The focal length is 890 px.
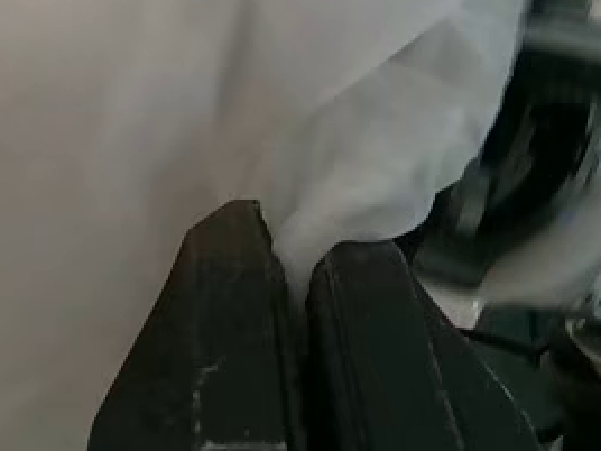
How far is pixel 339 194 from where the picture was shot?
3.35 inches

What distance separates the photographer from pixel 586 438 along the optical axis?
0.278 m

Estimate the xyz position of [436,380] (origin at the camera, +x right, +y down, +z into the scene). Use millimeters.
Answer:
(10, 12, 70)

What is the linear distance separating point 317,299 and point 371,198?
0.013 metres

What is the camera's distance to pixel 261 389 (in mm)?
67

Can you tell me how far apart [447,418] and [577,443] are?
9.14 inches

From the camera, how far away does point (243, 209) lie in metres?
0.086

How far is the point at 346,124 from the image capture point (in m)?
0.090

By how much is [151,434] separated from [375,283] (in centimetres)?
2.4

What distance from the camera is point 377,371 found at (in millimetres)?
69

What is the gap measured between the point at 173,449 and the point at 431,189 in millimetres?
39

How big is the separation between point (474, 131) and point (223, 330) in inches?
1.41

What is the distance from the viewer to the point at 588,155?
0.190 metres

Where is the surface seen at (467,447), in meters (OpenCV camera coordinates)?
(0.012, 0.016, 0.066)

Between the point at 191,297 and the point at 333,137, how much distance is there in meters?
0.025

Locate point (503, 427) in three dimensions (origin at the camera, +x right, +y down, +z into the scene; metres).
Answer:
(0.015, 0.015, 0.067)

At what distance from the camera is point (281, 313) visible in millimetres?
74

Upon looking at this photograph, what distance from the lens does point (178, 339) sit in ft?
0.234
